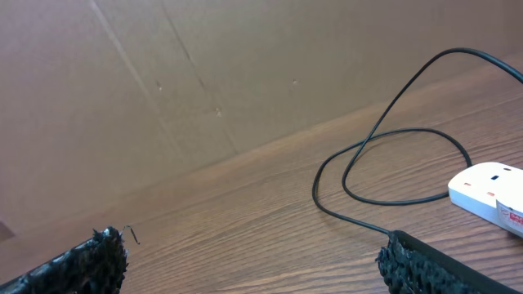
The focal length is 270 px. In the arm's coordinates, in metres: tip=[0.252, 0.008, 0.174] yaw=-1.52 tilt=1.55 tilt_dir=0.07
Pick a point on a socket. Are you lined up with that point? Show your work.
Socket: pixel (486, 187)
Where the gripper would land, going straight down: below the image
Error right in the image ≈ 0.176 m
Error up in the image ≈ 0.151 m
Image right, in the arm's axes = (cos(yaw), sin(yaw)) = (cos(-1.52), sin(-1.52)) = (0.051, -0.999)
Image up, in the arm's axes = (-sin(yaw), cos(yaw)) = (0.999, 0.051)
Move = error right × image right + error up × image up = 0.176 × (0.051, -0.999) + 0.151 × (0.999, 0.051) = (0.160, -0.168) m
Target = tip + move = (0.252, 0.008) + (0.160, -0.168) = (0.412, -0.160) m
Distance to move = √(0.160² + (-0.168)²) = 0.232 m
Lined up (within 0.02 m)? 0.232 ≥ 0.02, so no
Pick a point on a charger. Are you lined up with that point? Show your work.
Charger: pixel (392, 201)
Where the gripper would land, going straight down: below the image
Error right in the image ≈ 0.098 m
Error up in the image ≈ 0.200 m
Image right, in the arm's axes = (cos(yaw), sin(yaw)) = (cos(-1.52), sin(-1.52)) = (0.051, -0.999)
Image up, in the arm's axes = (-sin(yaw), cos(yaw)) = (0.999, 0.051)
Move = error right × image right + error up × image up = 0.098 × (0.051, -0.999) + 0.200 × (0.999, 0.051) = (0.205, -0.088) m
Target = tip + move = (0.252, 0.008) + (0.205, -0.088) = (0.457, -0.080) m
Distance to move = √(0.205² + (-0.088)²) = 0.223 m
Lined up (within 0.02 m)? 0.223 ≥ 0.02, so no
